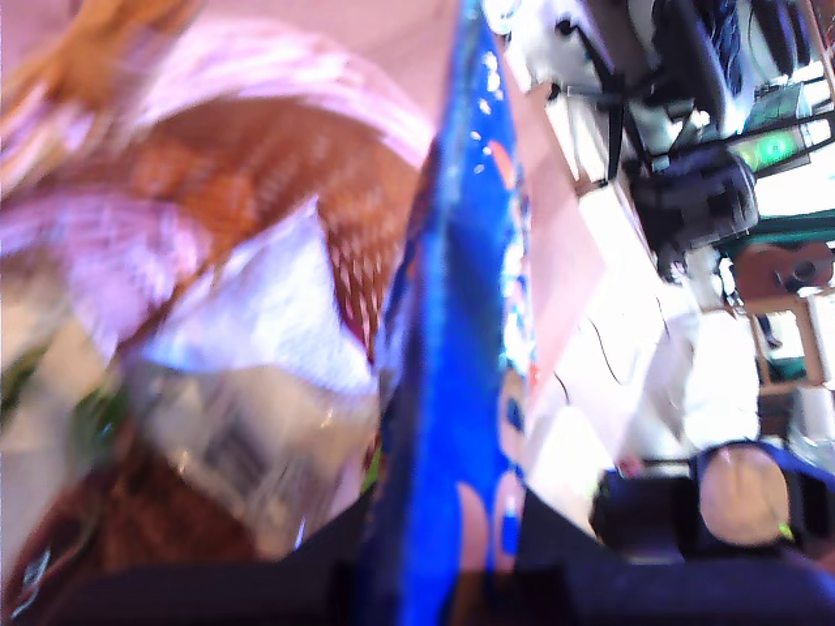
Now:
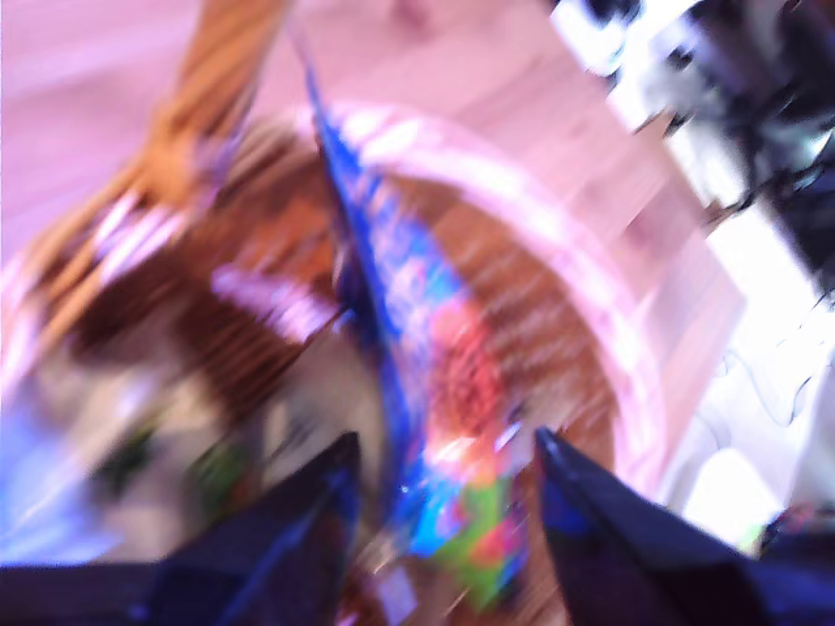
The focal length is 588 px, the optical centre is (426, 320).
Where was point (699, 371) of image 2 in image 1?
[564, 327]
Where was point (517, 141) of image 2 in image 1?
[418, 87]
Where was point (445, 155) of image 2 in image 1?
[363, 89]
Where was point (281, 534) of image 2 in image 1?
on the gripper
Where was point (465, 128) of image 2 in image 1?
[367, 66]
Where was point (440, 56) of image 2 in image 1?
out of view
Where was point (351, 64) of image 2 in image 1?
out of view
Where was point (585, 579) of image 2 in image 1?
on the gripper
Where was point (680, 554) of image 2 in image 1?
on the gripper
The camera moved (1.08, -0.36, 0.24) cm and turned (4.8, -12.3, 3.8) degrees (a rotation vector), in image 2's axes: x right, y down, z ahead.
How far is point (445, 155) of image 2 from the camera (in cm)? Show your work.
Same point in image 1: (363, 89)
Lens distortion: small
Corrected for the turn = (363, 89) rotated by (-4.8, 12.3, -3.8) degrees = (477, 145)
Parallax in x = 477 − 445 = 32 px
Pixels from centre = 477 − 426 = 51 px
Depth = (focal length × move right − pixels from centre × move ahead) ÷ parallax = (588 × 1.08 − 51 × 0.24) ÷ 32 = (635.04 − 12.24) ÷ 32 = 622.8 ÷ 32 = 19.5 cm
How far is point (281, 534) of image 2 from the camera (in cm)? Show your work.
Same point in image 1: it moves with the camera, so can't triangulate
Depth ≈ 8.8 cm
